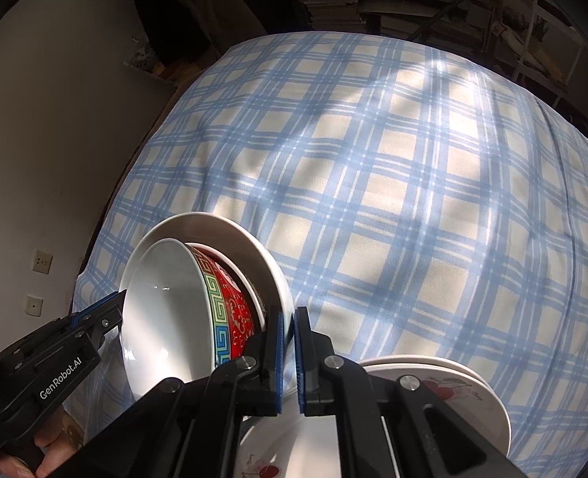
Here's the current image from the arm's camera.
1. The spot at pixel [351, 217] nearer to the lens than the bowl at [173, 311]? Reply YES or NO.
NO
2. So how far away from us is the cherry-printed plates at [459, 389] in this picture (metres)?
0.095 meters, roughly.
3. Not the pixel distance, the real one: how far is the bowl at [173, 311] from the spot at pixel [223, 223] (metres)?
Somewhere around 0.068 meters.
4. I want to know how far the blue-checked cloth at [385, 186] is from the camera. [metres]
About 0.165 meters.
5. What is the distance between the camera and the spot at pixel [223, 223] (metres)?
Estimated at 0.129 meters.
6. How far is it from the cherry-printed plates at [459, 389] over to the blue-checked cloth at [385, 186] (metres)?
Around 0.143 meters, point to point.
